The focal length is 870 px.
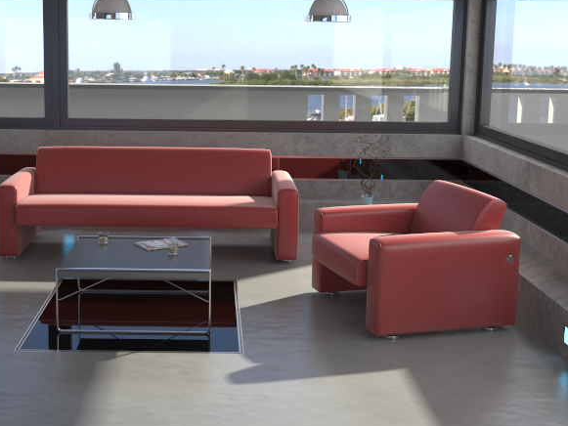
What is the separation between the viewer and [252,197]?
25.8ft

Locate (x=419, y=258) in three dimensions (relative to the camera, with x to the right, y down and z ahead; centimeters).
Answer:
(87, 29, 570)

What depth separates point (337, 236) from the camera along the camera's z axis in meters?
6.36

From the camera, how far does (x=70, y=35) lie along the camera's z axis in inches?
344

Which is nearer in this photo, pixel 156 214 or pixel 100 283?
pixel 100 283

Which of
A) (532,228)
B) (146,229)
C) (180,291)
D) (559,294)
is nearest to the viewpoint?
(559,294)

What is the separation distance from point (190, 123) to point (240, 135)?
1.80 ft

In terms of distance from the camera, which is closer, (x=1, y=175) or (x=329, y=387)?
(x=329, y=387)

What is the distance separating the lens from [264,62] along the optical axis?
895cm

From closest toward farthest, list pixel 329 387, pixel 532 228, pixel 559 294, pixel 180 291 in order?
pixel 329 387 → pixel 559 294 → pixel 180 291 → pixel 532 228

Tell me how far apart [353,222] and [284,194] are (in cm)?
100

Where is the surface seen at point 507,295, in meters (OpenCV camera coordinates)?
(1.49, 0.55, 5.98)

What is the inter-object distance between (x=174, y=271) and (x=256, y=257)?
217 centimetres

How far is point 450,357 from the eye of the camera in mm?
5528

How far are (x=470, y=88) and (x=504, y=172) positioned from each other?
4.93 feet

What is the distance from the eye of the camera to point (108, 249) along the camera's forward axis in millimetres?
6167

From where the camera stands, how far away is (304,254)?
793 cm

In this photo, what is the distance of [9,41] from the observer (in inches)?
342

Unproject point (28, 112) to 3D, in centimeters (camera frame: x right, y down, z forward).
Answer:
(-267, -105, 885)

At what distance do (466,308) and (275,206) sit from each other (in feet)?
6.97

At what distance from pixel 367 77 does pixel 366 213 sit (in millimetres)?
2832

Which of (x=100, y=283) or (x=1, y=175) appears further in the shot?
(x=1, y=175)

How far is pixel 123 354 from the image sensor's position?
17.5 feet
